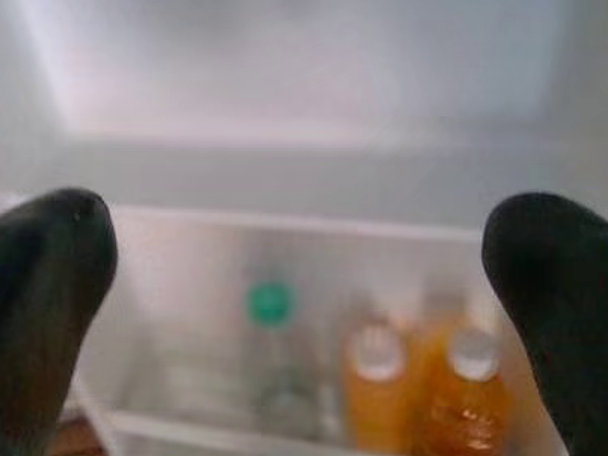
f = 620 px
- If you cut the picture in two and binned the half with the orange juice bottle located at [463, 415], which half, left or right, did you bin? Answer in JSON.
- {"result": "right"}
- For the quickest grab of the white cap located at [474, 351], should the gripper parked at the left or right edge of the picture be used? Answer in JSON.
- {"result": "right"}
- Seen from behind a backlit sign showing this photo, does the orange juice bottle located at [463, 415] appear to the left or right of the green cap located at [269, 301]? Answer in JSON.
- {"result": "left"}
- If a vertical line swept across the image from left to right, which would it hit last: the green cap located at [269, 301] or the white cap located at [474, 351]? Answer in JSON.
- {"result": "the white cap"}
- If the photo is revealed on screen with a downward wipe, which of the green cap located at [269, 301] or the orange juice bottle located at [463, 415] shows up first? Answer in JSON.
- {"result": "the green cap"}
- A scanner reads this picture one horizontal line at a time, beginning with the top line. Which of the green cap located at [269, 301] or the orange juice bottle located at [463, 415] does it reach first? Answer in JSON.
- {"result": "the green cap"}
